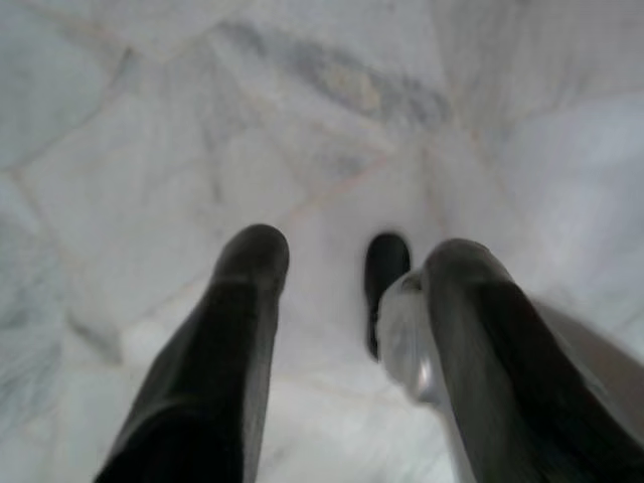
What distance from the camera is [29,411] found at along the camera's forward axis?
26.03 inches

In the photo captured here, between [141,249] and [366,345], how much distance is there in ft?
1.264

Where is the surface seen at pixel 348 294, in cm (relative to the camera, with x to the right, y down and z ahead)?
(3.9, 8.0, 62.9)

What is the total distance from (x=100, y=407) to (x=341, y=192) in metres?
0.517

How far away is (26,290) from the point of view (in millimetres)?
658

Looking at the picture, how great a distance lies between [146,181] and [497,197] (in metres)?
0.542

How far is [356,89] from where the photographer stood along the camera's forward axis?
616 millimetres

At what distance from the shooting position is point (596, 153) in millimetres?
604

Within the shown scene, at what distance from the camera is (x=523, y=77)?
0.603m

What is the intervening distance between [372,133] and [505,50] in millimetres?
232

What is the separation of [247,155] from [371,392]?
415 millimetres

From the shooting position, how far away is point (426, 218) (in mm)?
619

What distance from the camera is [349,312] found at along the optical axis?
24.81 inches

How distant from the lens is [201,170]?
0.634 meters

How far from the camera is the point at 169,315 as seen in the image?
0.647m

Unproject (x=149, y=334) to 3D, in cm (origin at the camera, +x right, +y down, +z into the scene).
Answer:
(-27.6, 14.7, 64.9)

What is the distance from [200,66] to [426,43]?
345mm

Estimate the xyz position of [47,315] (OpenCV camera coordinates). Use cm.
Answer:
(-44.4, 11.8, 65.6)
